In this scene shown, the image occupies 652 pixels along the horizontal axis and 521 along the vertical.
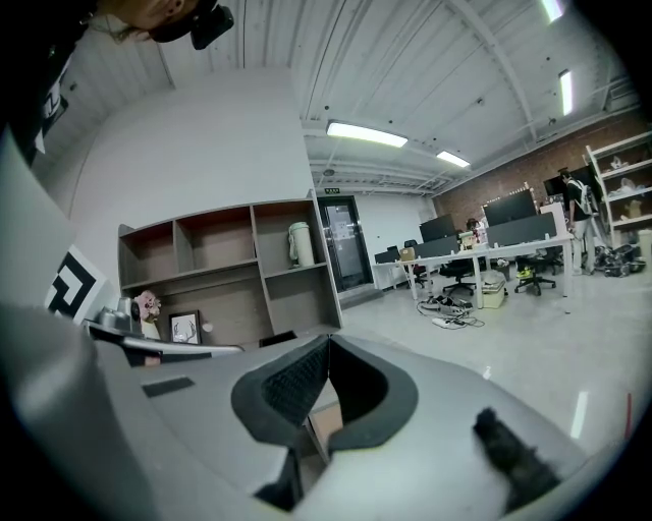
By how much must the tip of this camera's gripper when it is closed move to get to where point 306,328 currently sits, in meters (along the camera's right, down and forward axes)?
(-0.102, 0.259, 0.557)

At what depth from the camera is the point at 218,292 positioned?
0.559 m

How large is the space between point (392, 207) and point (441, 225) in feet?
7.711

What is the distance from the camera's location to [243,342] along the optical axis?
569 mm

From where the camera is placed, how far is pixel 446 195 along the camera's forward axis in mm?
3968

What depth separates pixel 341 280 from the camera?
3576mm

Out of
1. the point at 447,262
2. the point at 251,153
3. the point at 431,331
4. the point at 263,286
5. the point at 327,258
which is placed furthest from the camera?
the point at 447,262

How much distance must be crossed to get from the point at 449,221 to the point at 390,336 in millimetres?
1772

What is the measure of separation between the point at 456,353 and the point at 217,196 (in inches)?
77.91

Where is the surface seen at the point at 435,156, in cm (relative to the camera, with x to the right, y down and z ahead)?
(212.8, -209.9, 238.4)

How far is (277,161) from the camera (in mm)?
704

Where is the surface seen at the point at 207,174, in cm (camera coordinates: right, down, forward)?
(-60.3, -42.2, 57.8)

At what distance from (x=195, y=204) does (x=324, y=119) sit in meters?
2.018

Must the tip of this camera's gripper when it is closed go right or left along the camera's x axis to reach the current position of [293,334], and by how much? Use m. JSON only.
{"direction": "left", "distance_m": 0.080}

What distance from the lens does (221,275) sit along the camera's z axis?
1.826 ft

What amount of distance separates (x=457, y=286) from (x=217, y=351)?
326.1 centimetres

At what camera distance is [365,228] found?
3795 millimetres

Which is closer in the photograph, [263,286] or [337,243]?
[263,286]

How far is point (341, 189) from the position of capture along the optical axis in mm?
3428

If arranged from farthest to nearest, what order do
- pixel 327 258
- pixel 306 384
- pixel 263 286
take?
pixel 327 258 → pixel 263 286 → pixel 306 384

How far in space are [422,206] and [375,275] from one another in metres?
2.944

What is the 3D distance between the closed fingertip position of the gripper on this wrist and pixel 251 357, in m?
0.053

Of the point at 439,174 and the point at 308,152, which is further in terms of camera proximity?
the point at 439,174

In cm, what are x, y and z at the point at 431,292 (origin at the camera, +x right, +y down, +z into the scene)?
(199.7, 64.2, 267.5)

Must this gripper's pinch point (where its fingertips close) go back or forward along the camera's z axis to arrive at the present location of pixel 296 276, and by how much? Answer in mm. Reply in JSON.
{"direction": "forward", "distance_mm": 576}

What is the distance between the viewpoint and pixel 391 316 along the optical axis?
7.084 ft

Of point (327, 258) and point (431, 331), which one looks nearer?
point (327, 258)
